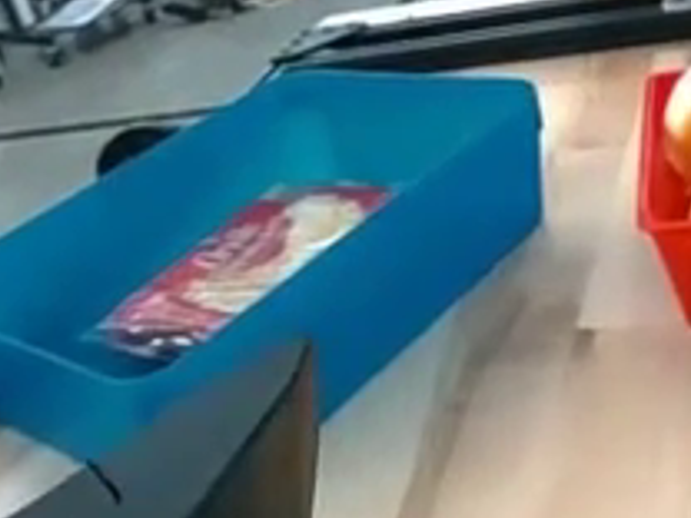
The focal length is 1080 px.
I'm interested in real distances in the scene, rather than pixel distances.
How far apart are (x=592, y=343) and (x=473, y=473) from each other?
3.25 inches

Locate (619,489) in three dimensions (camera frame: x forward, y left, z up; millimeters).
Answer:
(358, -92, -77)

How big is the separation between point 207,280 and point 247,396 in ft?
1.409

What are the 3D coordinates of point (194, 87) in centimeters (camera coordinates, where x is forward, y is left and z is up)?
(367.1, 50.5, 58.4)

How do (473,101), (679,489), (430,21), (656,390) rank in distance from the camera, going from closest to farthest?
(679,489) → (656,390) → (473,101) → (430,21)

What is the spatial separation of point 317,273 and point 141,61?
387.7cm

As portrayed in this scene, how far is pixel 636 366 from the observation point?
0.412 meters

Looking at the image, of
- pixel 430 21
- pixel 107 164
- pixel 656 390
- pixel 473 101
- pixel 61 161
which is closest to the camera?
pixel 656 390

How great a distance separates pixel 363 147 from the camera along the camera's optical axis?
23.89 inches

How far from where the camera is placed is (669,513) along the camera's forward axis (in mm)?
343

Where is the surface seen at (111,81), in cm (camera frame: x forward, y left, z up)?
(402.5, 85.8, 66.3)

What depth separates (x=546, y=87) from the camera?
681 millimetres

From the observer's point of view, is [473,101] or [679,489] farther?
[473,101]

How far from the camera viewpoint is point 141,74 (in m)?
3.960

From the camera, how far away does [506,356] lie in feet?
1.446

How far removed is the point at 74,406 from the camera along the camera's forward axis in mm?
418

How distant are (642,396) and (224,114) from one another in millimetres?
300

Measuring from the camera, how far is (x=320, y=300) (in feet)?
1.375

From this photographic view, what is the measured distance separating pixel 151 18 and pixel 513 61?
13.478 feet

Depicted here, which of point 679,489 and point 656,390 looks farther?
point 656,390

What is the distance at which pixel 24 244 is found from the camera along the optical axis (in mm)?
526

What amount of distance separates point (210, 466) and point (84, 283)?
0.485 m

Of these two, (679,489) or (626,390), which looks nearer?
(679,489)
